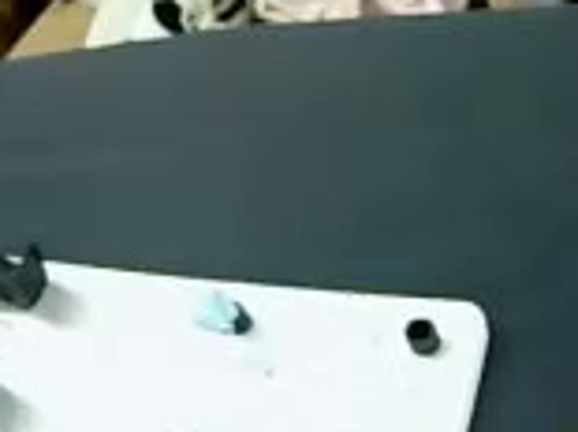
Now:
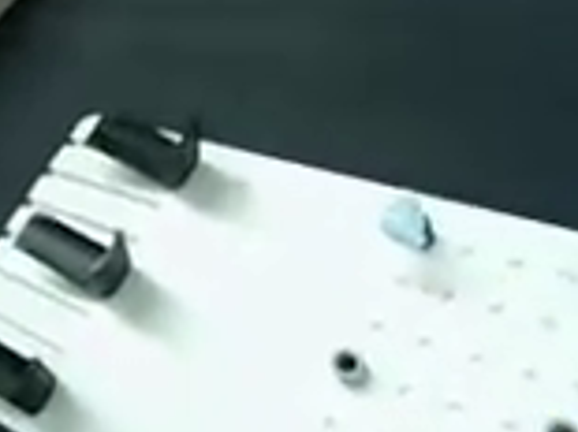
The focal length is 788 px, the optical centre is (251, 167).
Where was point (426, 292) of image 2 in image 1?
[246, 372]
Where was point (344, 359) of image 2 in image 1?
out of view
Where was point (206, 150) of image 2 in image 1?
[51, 270]
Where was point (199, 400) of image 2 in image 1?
out of view
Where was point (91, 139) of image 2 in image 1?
out of view
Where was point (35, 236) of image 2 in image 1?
out of view
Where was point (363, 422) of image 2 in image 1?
out of view
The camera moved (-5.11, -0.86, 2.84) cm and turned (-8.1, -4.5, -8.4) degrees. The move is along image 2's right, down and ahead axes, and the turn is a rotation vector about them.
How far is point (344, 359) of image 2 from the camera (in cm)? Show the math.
Match in image 1: out of view, so can't triangulate
Depth by eye: about 27.1 cm
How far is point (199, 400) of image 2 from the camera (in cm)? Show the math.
Match in image 1: out of view, so can't triangulate
Depth by eye: about 29.2 cm
